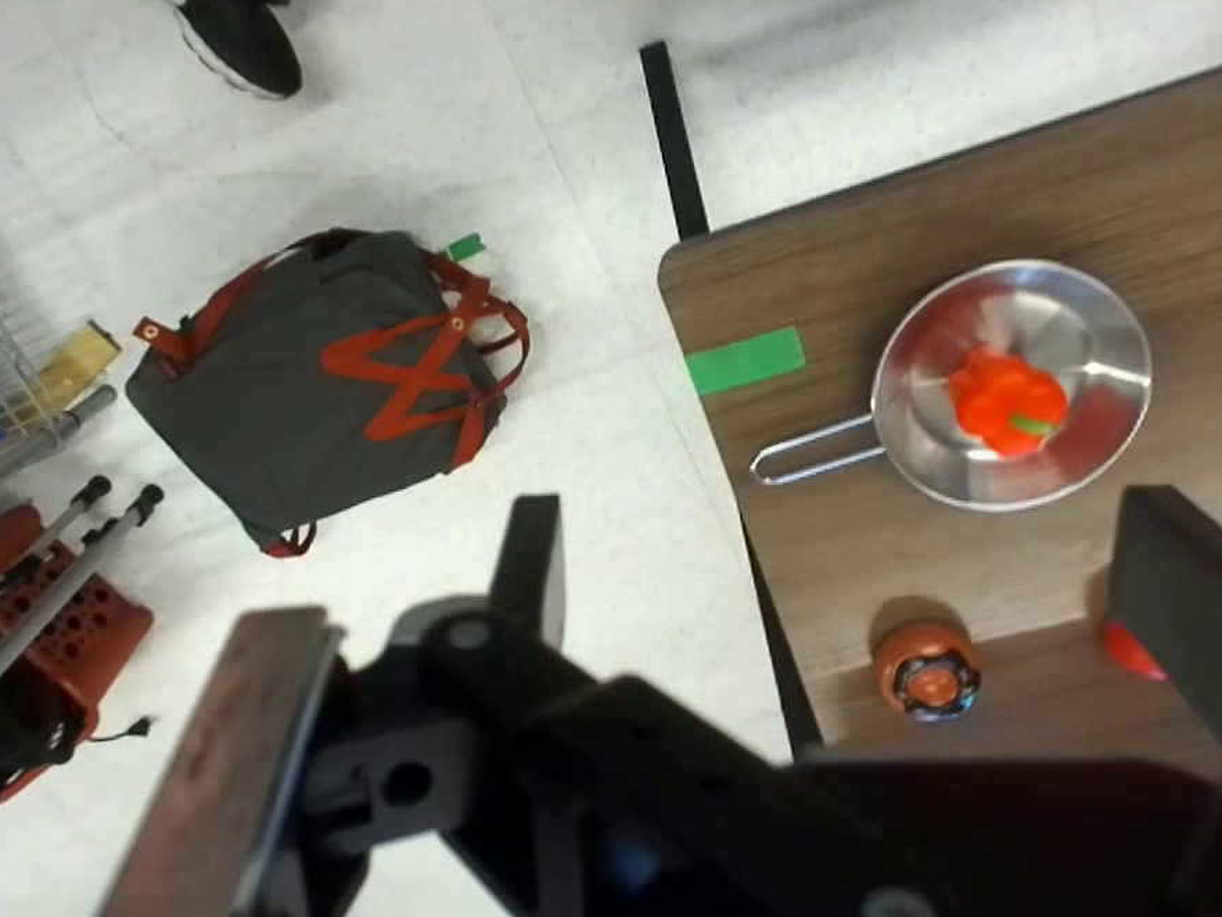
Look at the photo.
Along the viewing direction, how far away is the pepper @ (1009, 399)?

50.8 cm from the camera.

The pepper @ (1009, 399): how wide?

Looks like 5.6 cm.

